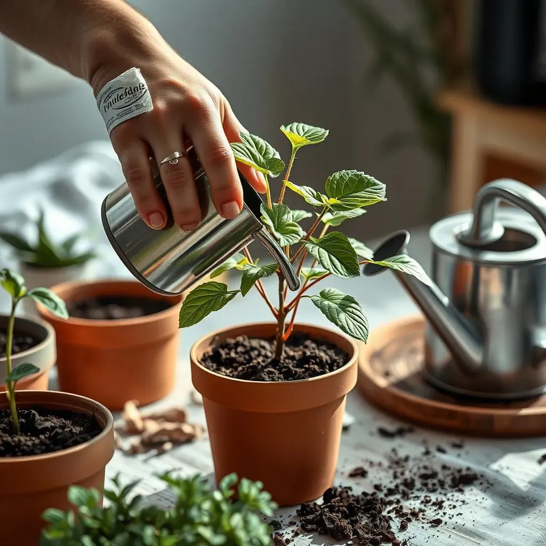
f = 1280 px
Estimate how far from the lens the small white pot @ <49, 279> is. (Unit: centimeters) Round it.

123 centimeters.

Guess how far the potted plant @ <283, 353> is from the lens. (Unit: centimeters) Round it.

92 centimeters.

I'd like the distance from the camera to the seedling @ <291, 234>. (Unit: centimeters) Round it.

83 centimeters.

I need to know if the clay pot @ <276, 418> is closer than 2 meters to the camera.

Yes.

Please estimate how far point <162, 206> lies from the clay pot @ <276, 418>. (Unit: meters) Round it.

0.16 meters.

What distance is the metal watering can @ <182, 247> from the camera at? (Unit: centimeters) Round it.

86 centimeters.

